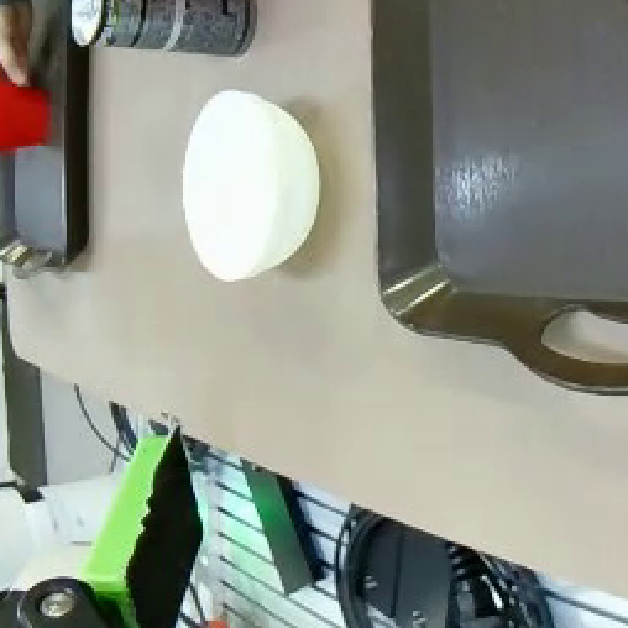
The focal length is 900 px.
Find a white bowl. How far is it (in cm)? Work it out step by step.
Location: (250, 171)
Edge pixels: (250, 95), (250, 278)
Apparent span = 278 − 95 = 183 px
Actual span ≈ 10.5 cm
Distance = focal length × actual span / apparent span = 900 × 10.5 / 183 = 51.6 cm
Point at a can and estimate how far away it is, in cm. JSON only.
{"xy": [124, 11], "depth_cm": 53.2}
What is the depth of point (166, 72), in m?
0.702
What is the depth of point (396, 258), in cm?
45.0
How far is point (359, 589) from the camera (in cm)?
73.6
